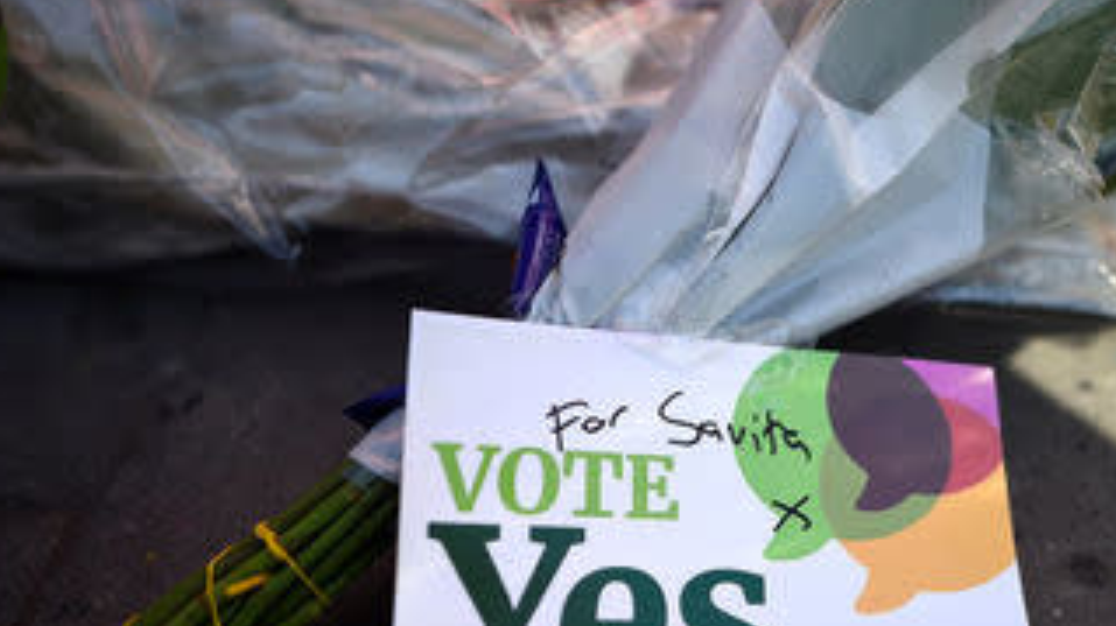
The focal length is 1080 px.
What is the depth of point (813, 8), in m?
0.278
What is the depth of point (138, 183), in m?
0.335
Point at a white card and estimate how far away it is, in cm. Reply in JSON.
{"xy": [701, 571], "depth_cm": 25.7}
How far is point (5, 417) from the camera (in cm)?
32.3
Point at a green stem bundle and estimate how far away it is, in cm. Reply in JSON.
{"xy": [243, 620], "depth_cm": 24.7}
